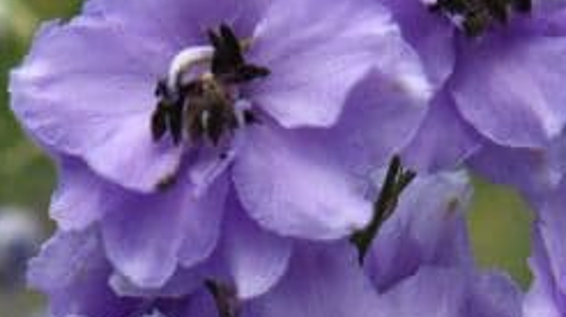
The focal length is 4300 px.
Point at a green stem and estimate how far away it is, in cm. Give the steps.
Pixel: (383, 205)
Opposite edges: (357, 256), (403, 166)
Apparent size = sqrt((403 - 357)^2 + (256 - 166)^2) = 101 px
Real size ≈ 1.4 cm
Depth = focal length * real size / apparent size = 4300 * 1.4 / 101 = 59.6 cm
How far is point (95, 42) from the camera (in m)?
0.572
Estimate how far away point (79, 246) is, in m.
0.592
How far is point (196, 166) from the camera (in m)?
0.568
